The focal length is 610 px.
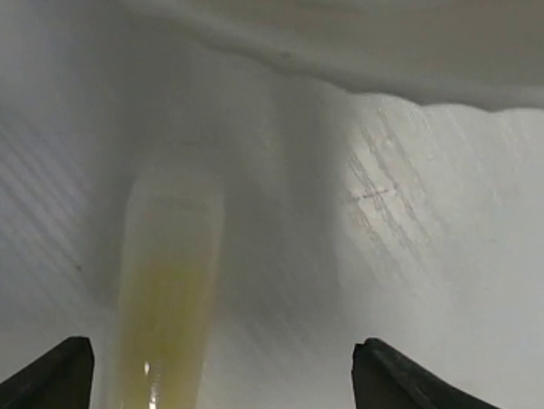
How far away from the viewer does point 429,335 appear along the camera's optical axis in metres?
0.17

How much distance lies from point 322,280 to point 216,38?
0.216 ft

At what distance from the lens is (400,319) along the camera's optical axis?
0.548 feet

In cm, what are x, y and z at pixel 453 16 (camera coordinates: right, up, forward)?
(3.9, 4.1, 14.1)

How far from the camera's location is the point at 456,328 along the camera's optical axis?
0.17 m

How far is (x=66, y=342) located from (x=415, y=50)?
0.10 meters

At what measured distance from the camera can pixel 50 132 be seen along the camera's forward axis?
14.0 centimetres

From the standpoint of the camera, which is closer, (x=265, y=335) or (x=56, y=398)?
(x=56, y=398)

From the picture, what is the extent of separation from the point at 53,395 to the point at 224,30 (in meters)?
0.08

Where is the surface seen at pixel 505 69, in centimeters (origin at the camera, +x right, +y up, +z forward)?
(5.3, 3.0, 14.6)

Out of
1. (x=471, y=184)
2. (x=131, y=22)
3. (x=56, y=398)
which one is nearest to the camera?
(x=56, y=398)

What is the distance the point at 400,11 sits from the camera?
0.457ft

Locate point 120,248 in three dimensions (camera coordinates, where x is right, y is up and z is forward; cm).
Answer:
(-3.8, -1.1, 15.2)

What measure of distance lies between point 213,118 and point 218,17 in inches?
0.86

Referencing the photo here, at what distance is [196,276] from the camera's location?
154 mm

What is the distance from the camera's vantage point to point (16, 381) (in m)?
0.11

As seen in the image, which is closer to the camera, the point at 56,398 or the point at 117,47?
the point at 56,398

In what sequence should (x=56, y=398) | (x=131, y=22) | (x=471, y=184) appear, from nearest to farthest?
(x=56, y=398) → (x=131, y=22) → (x=471, y=184)

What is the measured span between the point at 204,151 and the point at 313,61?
0.105ft

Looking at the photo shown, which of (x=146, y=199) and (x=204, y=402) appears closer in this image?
(x=146, y=199)

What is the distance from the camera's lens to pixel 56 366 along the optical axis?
117 mm

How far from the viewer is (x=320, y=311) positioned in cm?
16.4
